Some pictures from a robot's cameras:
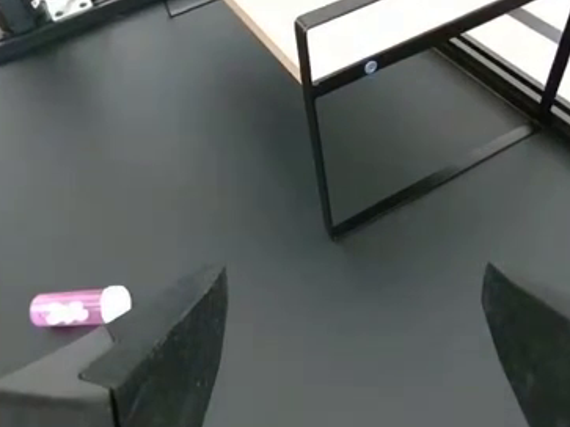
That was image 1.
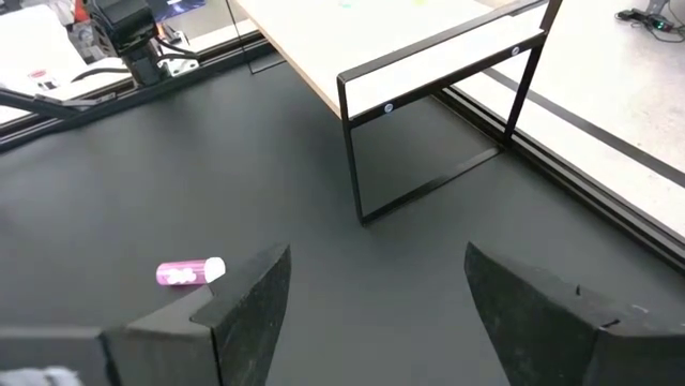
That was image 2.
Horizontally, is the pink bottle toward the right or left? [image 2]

Left

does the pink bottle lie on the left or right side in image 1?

Left

